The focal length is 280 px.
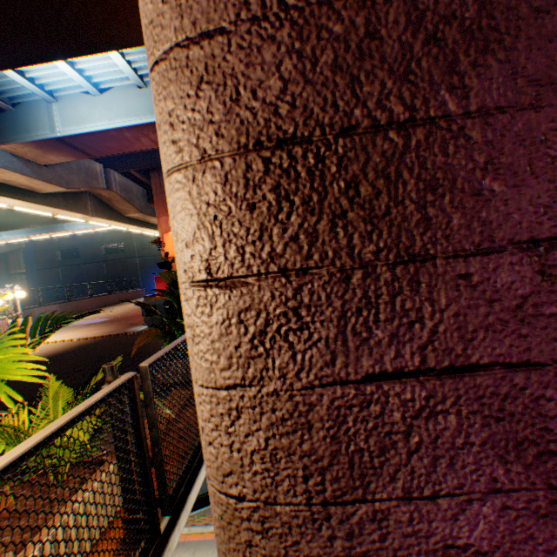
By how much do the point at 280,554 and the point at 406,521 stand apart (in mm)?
454

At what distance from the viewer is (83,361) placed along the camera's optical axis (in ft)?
23.1

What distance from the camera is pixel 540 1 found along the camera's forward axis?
82cm

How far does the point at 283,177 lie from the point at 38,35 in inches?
366

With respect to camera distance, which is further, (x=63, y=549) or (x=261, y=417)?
(x=63, y=549)

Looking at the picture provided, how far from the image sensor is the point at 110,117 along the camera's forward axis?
10.5 m

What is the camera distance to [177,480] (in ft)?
7.63

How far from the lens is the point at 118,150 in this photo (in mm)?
12250

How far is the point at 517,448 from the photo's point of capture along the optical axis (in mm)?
898

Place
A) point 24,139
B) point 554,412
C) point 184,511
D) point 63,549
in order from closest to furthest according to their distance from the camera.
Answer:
point 554,412 < point 63,549 < point 184,511 < point 24,139

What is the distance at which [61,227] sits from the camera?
92.0ft

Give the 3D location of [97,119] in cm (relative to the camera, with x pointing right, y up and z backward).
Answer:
(-685, 599, -1051)

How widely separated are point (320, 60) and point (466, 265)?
78 cm

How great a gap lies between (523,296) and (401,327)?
0.38 m

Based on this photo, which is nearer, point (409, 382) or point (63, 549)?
point (409, 382)

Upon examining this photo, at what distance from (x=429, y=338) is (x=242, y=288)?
0.63 m

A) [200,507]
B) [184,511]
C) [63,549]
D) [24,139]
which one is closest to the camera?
[63,549]

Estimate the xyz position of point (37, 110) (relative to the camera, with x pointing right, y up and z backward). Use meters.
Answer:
(-9.17, 6.42, -10.61)

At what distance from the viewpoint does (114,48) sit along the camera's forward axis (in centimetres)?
692

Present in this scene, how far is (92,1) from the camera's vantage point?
571 centimetres

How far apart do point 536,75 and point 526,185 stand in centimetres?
32

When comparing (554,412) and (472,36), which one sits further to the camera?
(554,412)

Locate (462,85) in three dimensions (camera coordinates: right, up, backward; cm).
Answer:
(56, 58, -84)
